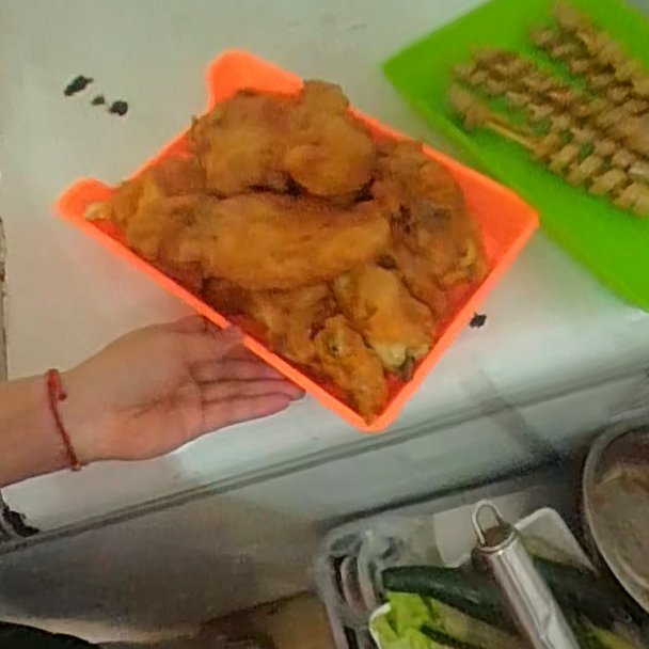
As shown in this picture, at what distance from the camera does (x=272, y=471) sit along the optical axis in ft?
1.602

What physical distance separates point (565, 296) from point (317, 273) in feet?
0.620

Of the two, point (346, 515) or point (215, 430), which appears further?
point (346, 515)

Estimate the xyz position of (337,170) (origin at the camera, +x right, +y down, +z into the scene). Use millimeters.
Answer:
(9, -101, 435)

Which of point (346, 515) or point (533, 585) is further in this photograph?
point (346, 515)

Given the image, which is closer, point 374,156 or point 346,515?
point 374,156

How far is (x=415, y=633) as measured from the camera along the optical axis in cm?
56.7

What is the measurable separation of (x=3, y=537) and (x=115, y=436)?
0.570ft

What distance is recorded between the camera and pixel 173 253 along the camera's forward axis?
1.467 ft

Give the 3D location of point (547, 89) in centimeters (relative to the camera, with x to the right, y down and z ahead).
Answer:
(17.8, -18.8, 53.4)

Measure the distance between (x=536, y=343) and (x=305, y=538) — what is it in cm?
35.0

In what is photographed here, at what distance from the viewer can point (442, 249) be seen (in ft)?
1.445

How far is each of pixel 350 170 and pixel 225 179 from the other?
0.326ft

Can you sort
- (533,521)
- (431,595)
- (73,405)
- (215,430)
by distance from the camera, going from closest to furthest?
(73,405)
(215,430)
(431,595)
(533,521)

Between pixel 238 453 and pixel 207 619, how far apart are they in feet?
2.926

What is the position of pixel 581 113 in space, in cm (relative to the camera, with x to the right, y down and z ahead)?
(19.8, -16.3, 51.6)

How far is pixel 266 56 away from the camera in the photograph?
0.673 metres

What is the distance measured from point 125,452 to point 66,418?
42mm

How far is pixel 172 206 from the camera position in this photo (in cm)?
47.8

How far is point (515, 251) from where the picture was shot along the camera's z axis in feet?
1.502

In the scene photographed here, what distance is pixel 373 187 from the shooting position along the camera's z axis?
1.466ft

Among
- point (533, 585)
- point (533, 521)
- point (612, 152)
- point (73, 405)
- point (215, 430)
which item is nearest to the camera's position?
point (533, 585)

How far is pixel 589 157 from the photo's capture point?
502 mm
